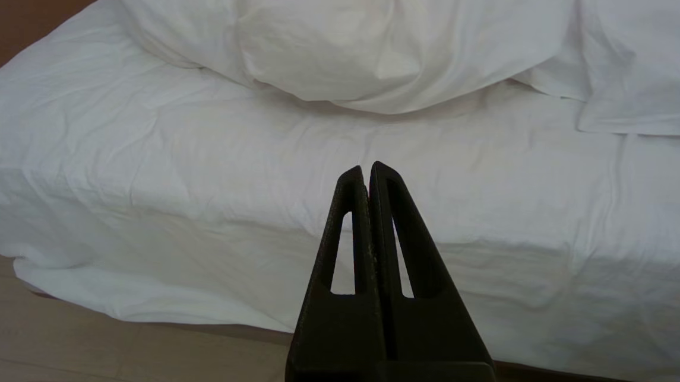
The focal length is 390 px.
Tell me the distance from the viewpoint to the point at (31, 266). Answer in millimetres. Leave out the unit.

652

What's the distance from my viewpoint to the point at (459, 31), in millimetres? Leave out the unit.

469

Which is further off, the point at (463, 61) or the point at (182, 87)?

point at (182, 87)

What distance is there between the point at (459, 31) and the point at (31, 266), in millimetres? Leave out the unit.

767

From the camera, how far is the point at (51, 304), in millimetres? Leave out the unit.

951

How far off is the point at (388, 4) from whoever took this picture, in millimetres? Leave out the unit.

418

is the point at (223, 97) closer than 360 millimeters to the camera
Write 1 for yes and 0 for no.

0

